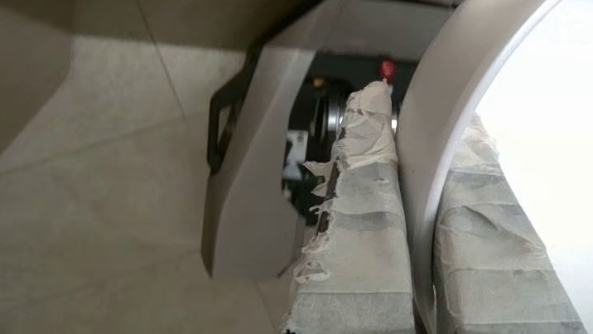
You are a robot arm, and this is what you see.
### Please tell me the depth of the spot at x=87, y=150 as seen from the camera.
1.17 metres

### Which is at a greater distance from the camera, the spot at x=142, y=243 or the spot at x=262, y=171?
the spot at x=142, y=243

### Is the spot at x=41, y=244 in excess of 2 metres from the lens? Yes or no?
no

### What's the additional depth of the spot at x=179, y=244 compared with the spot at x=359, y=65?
0.43 metres

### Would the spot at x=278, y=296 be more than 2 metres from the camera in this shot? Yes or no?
no

